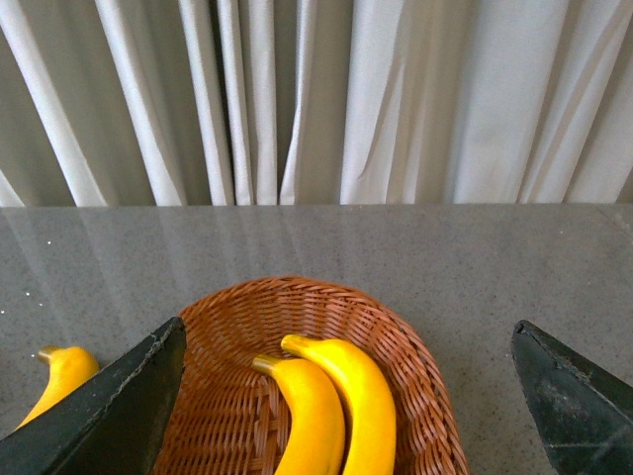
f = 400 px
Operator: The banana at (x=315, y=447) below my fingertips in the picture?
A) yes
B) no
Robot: A)
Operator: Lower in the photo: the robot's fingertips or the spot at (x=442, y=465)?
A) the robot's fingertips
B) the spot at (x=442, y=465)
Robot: B)
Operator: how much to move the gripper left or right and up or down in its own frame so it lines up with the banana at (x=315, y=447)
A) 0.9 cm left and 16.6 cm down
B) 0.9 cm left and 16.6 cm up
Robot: A)
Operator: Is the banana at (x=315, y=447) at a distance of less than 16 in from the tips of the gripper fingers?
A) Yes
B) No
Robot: A)
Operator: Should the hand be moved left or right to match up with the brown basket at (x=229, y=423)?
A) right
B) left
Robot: B)
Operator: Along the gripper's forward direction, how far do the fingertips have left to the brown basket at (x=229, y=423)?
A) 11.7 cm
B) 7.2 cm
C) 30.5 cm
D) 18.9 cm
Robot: A)
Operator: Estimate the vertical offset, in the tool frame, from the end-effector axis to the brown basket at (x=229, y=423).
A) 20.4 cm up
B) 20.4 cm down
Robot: B)
